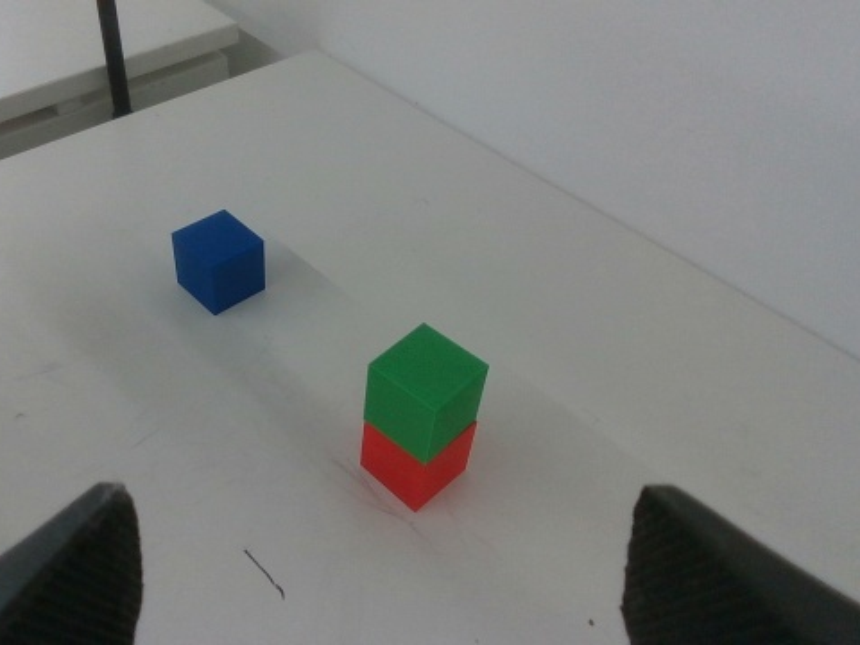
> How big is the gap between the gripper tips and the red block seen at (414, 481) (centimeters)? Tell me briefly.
Estimated at 38.5 centimeters.
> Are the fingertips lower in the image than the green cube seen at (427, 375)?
Yes.
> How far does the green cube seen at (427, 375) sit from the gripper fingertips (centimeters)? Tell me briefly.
Approximately 34.2 centimeters.
